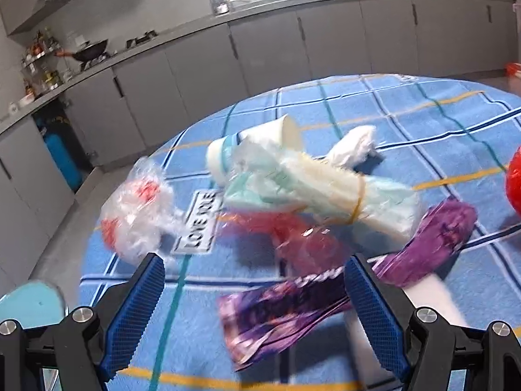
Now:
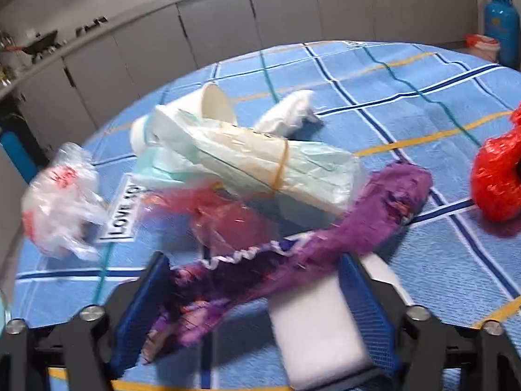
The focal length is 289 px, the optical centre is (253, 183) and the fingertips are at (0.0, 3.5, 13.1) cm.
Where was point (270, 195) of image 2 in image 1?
[347, 222]
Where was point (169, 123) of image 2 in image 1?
[261, 152]
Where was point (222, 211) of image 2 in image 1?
[308, 234]
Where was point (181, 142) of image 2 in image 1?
[272, 170]
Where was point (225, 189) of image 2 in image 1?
[309, 215]
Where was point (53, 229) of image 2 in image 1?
[135, 237]
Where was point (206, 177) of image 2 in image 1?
[294, 203]
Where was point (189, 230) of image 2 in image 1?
[270, 248]
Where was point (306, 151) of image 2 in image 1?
[378, 185]
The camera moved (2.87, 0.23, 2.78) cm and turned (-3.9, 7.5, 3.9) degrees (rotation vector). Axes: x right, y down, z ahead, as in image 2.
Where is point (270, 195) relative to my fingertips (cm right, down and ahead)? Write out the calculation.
In image 1: (347, 222)
Lens distortion: too large to triangulate
Depth by eye ~ 15.1 cm
Right of the camera = (x - centre x) * depth / focal length = (270 - 253) * 15.1 / 289 = 0.9 cm
Down from the camera = (y - centre y) * depth / focal length = (195 - 183) * 15.1 / 289 = 0.6 cm
From the fingertips = (right, down, depth) - fingertips = (0.9, 0.6, 15.1) - (0.0, 3.5, 13.1) = (0.9, -2.9, 2.0) cm
Between the fingers? no
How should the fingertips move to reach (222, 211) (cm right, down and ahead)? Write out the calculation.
In image 1: (308, 234)
Lens distortion: small
Without the rotation = (308, 234) rotated by (3.9, -7.5, -3.9) degrees = (272, 211)
Shift in x = 272 - 222 = 50 px
Pixels from centre = 272 - 253 = 19 px
Depth = (focal length * move right - pixels from centre * move ahead) / shift = (289 * 2.87 - 19 * 2.78) / 50 = (829.43 - 52.82) / 50 = 776.61 / 50 = 15.5 cm
Right of the camera = (x - centre x) * depth / focal length = (222 - 253) * 15.5 / 289 = -1.7 cm
Down from the camera = (y - centre y) * depth / focal length = (211 - 183) * 15.5 / 289 = 1.5 cm
From the fingertips = (right, down, depth) - fingertips = (-1.7, 1.5, 15.5) - (0.0, 3.5, 13.1) = (-1.7, -2.0, 2.4) cm
Between the fingers? no
